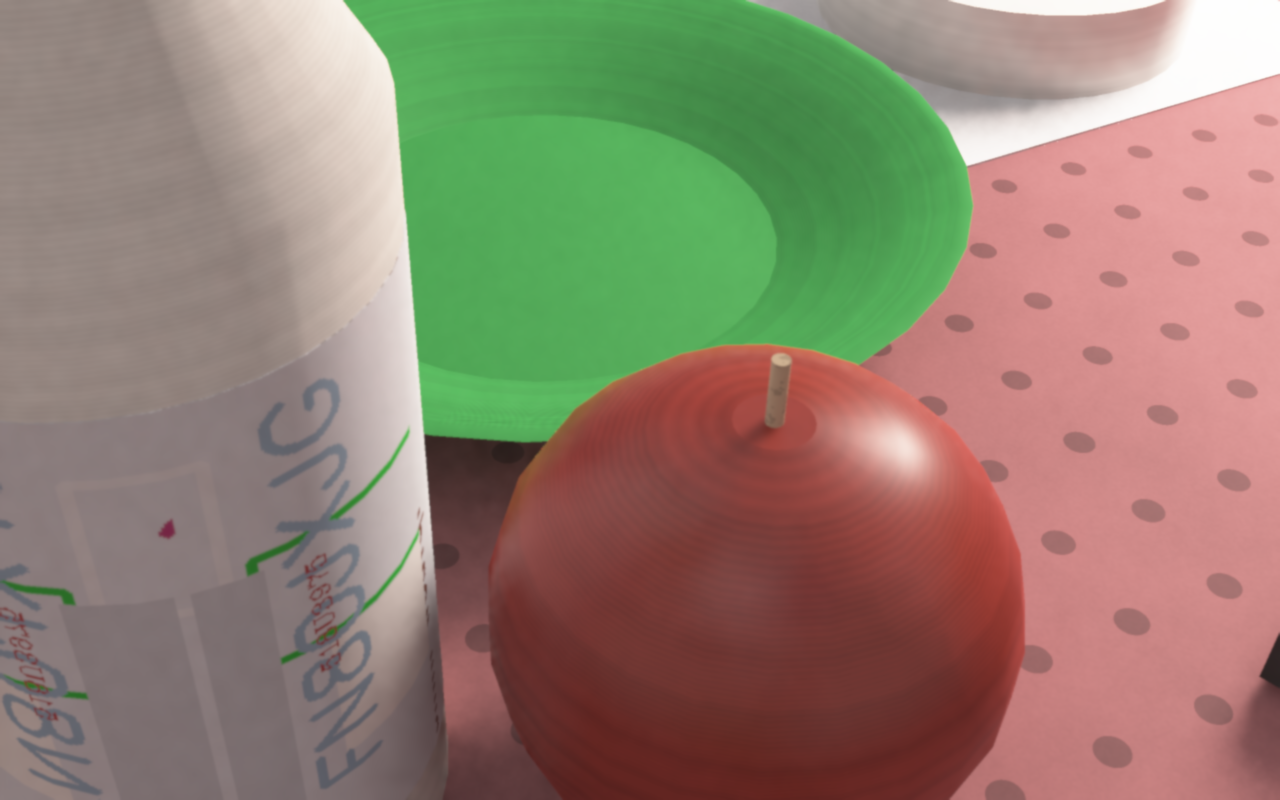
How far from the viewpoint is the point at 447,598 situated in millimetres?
264

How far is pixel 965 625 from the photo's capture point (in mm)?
190

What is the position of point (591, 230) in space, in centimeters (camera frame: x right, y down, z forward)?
(-1.1, -3.8, 34.3)

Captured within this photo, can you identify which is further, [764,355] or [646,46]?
[646,46]

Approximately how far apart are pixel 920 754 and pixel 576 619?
46 mm

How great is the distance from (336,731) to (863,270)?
165 millimetres

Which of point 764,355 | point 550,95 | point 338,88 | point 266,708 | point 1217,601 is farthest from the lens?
point 550,95

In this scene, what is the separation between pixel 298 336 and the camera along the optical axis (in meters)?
0.154

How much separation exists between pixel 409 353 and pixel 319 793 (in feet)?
0.198

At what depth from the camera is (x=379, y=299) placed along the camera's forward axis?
165 mm

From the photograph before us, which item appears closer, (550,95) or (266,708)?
(266,708)

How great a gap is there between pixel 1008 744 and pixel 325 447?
13.2 centimetres

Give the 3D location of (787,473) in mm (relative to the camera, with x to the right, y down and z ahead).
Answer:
(18, 9, 190)

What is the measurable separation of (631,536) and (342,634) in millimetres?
37

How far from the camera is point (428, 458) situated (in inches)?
11.47

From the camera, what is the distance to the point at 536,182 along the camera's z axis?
35.7cm

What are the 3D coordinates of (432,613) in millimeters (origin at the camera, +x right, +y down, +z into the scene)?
(-29, 29, 211)

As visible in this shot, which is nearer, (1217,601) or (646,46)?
(1217,601)

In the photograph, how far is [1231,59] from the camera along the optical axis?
423 mm

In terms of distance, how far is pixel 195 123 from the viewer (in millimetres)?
140

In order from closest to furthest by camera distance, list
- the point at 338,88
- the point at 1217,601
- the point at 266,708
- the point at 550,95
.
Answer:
the point at 338,88
the point at 266,708
the point at 1217,601
the point at 550,95

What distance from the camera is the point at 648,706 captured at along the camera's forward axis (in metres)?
0.185
